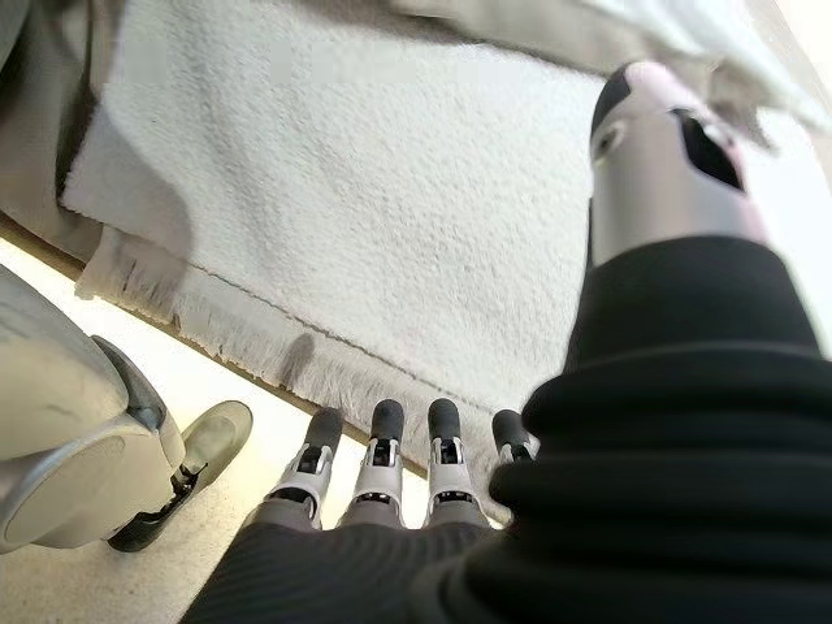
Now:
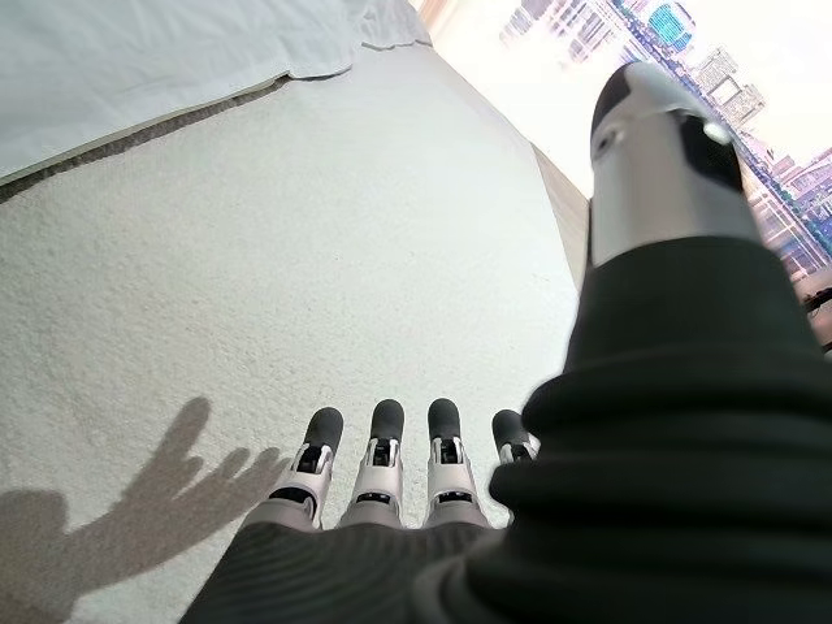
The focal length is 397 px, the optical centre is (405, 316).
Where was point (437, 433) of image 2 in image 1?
on the gripper
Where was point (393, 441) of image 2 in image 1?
on the gripper
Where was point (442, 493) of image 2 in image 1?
on the gripper
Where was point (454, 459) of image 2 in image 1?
on the gripper
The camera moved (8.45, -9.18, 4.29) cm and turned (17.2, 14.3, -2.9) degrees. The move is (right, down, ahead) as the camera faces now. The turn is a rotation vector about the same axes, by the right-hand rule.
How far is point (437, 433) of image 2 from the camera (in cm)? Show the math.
Match in image 1: it moves with the camera, so can't triangulate
Depth by eye ~ 13.0 cm
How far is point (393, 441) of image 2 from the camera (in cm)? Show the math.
Match in image 1: it moves with the camera, so can't triangulate
Depth by eye ~ 12.2 cm
